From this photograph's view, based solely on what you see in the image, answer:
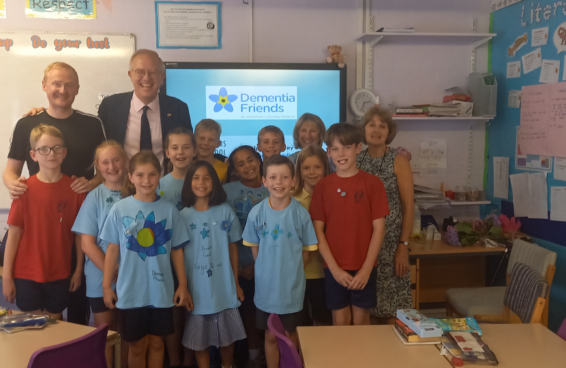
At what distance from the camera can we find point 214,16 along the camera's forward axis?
3.29 metres

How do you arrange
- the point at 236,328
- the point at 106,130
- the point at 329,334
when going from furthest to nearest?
the point at 106,130 > the point at 236,328 > the point at 329,334

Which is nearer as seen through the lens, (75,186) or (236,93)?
(75,186)

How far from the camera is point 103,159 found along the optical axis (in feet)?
7.07

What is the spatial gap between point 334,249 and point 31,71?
261cm

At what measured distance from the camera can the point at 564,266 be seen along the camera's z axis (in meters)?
2.81

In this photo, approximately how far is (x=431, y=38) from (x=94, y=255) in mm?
2949

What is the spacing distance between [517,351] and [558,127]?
188 cm

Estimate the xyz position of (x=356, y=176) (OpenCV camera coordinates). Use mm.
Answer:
(362, -35, 2115)

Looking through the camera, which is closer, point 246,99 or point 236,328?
point 236,328

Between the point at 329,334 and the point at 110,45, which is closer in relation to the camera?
the point at 329,334

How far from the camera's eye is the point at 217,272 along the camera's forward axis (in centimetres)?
211

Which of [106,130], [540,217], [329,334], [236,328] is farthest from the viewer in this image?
[540,217]

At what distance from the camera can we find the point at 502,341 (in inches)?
62.5

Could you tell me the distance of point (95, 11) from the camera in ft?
10.5

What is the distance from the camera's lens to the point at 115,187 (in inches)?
86.0

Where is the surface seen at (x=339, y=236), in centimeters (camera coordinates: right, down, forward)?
(27, 26, 209)

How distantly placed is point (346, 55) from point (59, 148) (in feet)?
7.19

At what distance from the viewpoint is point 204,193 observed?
2088 mm

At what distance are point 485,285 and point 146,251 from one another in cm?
266

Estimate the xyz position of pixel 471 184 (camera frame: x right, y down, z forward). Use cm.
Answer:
(160, 0, 366)

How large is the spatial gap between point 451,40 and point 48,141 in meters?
3.03

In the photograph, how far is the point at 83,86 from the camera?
10.7ft
